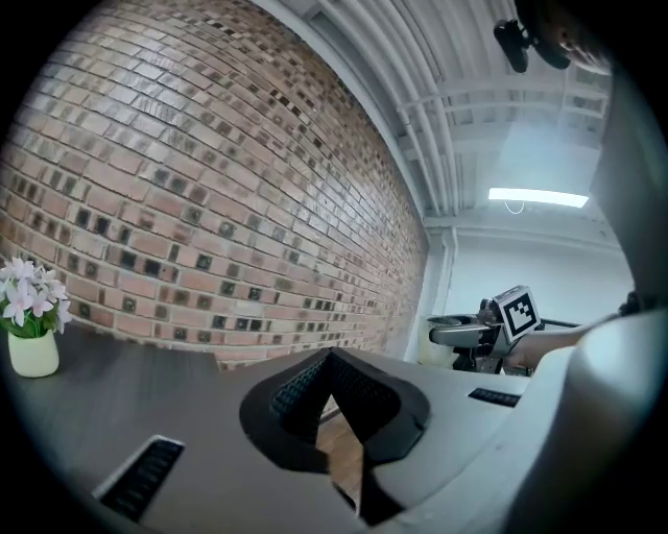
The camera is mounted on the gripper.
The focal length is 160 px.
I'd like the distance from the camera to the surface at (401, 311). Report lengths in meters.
1.84
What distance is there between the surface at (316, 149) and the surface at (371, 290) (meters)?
0.97
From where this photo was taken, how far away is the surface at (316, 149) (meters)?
0.64
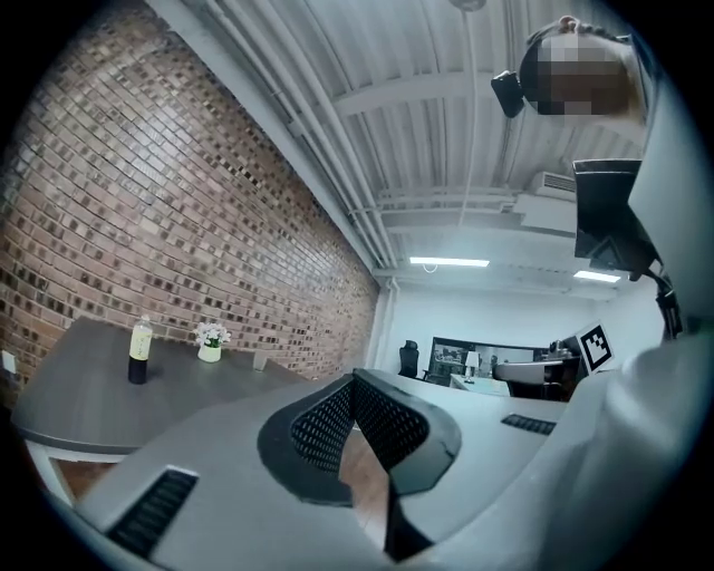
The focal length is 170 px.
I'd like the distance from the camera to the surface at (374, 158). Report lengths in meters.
1.65
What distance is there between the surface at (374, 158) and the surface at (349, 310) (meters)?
2.16
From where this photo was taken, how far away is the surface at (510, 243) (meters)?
2.13
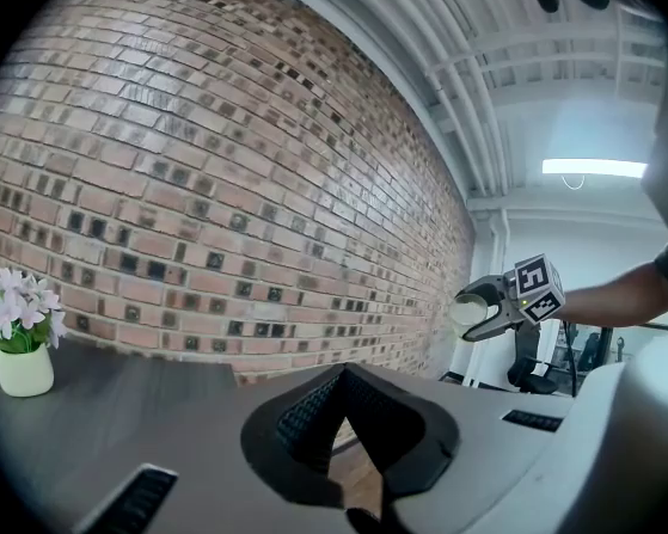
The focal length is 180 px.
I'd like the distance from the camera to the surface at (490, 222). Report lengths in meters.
1.85
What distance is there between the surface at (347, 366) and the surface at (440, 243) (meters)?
1.56
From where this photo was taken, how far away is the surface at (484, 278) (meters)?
0.30
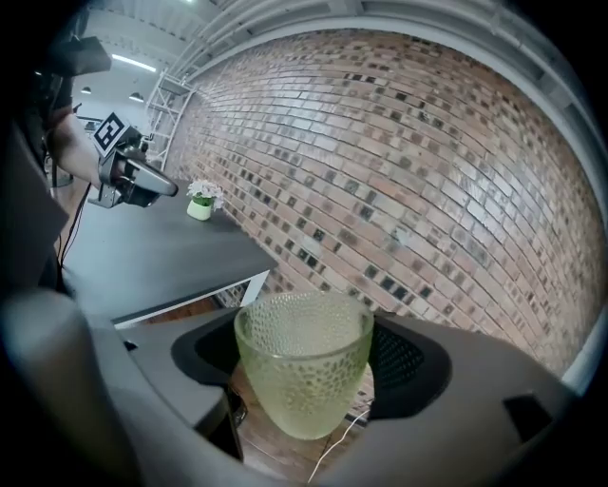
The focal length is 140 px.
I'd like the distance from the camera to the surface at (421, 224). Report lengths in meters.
0.43
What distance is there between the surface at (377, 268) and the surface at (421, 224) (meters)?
0.23
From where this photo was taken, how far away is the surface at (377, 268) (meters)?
0.51
